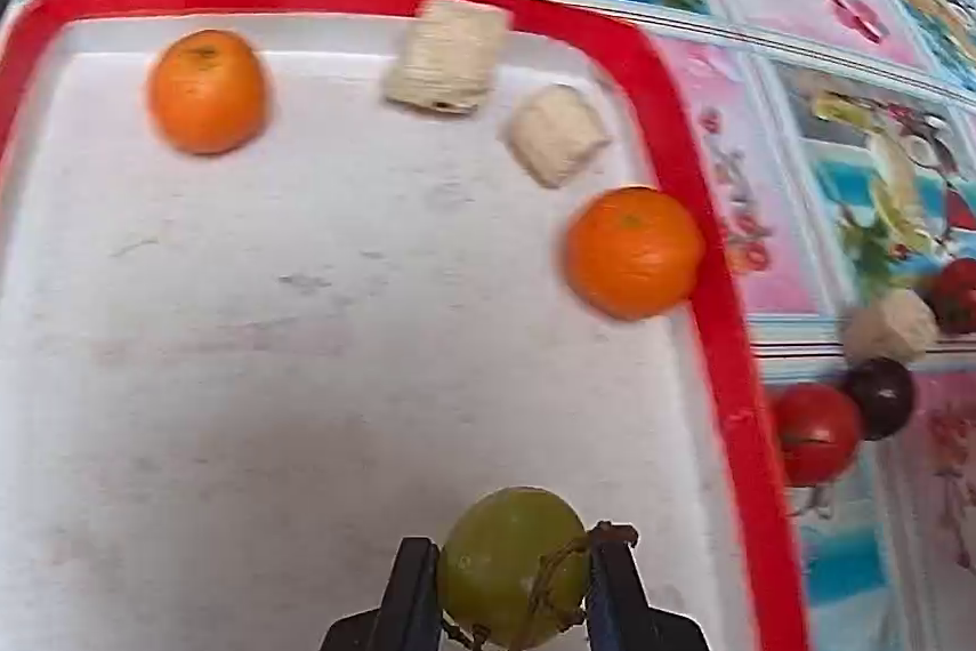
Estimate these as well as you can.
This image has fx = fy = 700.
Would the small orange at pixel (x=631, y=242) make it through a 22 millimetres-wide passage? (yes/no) No
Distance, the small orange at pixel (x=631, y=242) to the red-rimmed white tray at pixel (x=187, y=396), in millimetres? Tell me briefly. About 119 millimetres apart.
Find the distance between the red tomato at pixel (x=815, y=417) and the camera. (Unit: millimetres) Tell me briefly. I'd say 179 millimetres.
